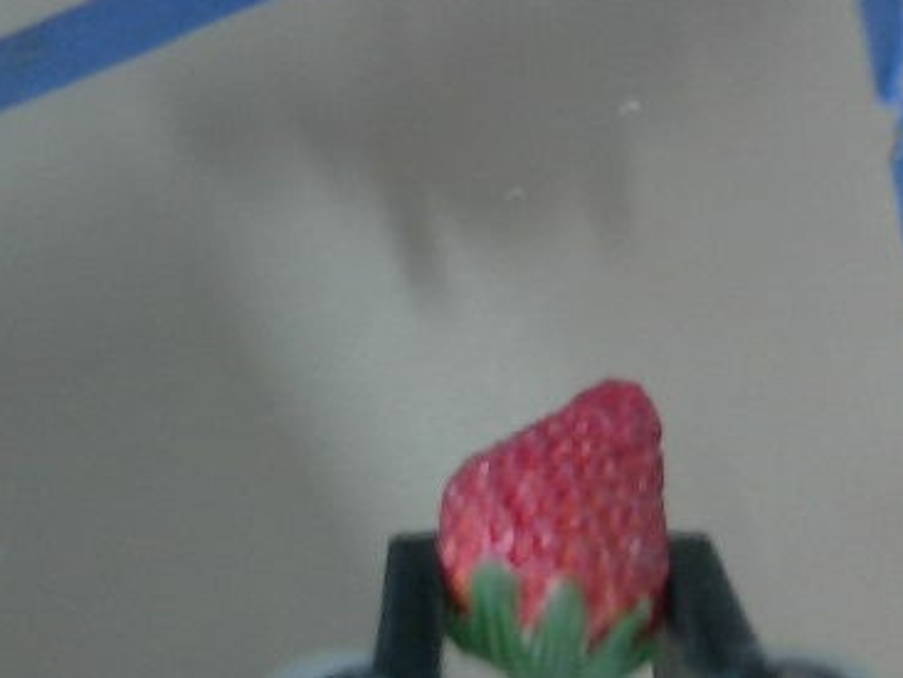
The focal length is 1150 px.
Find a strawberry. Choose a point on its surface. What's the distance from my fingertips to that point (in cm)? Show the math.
Where the fingertips would meet: pixel (553, 613), depth ≈ 15.9 cm
Strawberry: pixel (553, 546), depth ≈ 13.7 cm
Ahead = object depth - fingertip depth = 13.7 - 15.9 = -2.2 cm
Right of the fingertips ≈ -0.2 cm
Down from the fingertips ≈ -1.3 cm
Total distance = sqrt(ahead^2 + right^2 + down^2) = sqrt((-2.2)^2 + (-0.2)^2 + (-1.3)^2) = 2.6 cm
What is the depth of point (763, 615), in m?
0.238
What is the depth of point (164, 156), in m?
0.178
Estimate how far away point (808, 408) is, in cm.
22.2
